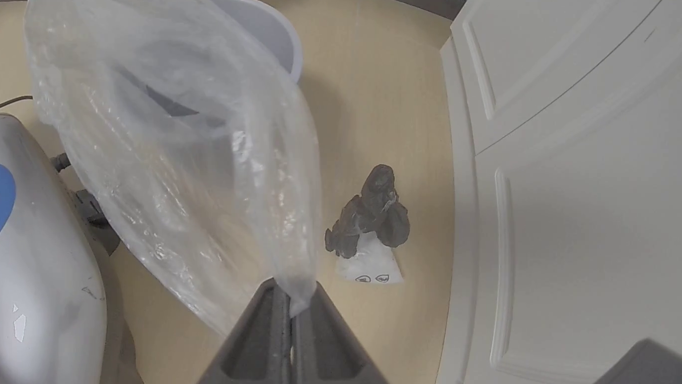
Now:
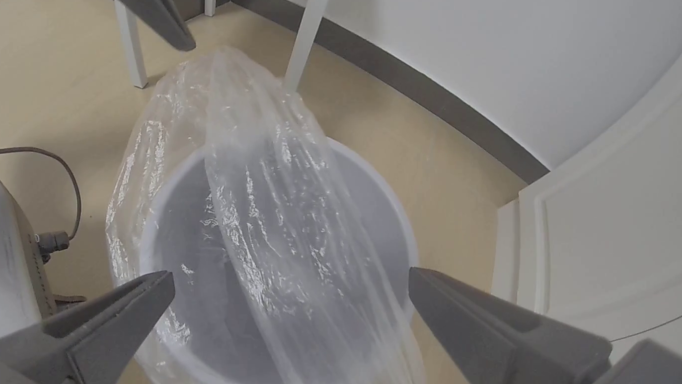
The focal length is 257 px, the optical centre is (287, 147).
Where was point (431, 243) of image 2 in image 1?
[374, 85]
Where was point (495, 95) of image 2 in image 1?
out of view
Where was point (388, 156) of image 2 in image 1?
[316, 29]
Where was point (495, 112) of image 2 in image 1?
out of view
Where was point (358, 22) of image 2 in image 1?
out of view
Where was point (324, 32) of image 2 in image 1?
out of view
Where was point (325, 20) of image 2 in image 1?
out of view
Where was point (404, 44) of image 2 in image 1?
out of view
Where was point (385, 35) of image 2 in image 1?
out of view
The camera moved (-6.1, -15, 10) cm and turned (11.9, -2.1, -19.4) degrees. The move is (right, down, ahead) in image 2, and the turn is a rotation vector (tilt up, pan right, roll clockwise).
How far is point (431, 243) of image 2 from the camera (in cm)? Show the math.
In image 1: (374, 85)
Lens distortion: too large to triangulate
Estimated depth ≈ 48.0 cm
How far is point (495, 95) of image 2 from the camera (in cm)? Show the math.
In image 1: out of view, so can't triangulate
Estimated depth ≈ 59.3 cm
